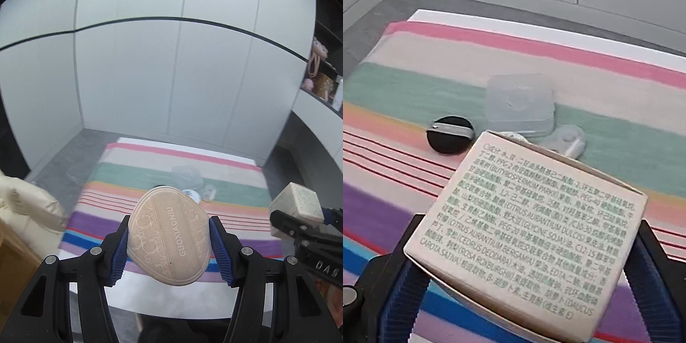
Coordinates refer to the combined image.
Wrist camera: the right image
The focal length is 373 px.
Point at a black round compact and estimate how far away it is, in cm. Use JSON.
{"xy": [451, 135], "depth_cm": 42.0}
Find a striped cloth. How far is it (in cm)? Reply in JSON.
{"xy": [676, 159], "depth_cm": 39.7}
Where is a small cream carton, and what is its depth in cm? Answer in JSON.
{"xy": [531, 231], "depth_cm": 8.9}
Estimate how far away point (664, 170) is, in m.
0.39
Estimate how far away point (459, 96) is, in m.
0.48
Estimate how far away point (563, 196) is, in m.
0.09
